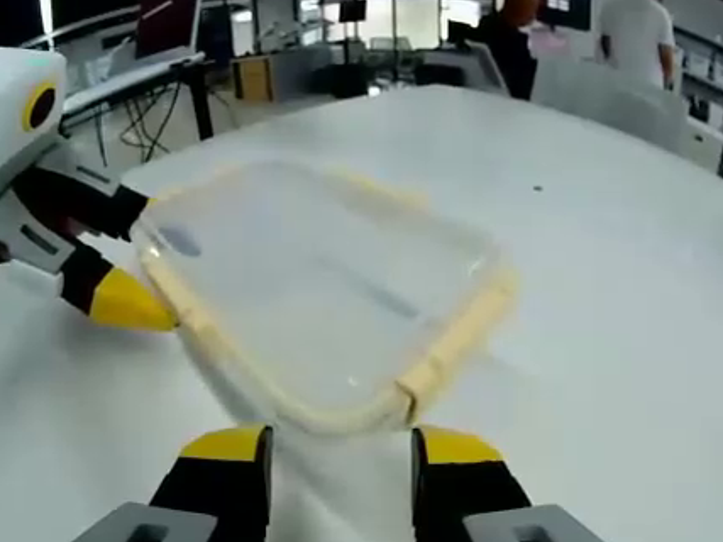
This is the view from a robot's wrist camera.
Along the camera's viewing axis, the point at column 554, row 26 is 2.17 m out.
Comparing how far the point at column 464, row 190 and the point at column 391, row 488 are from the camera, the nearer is the point at column 391, row 488.
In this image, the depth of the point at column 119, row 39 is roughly 3.83 m.
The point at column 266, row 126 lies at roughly 0.59 m from the camera.
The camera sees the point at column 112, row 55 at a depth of 3.86 m.
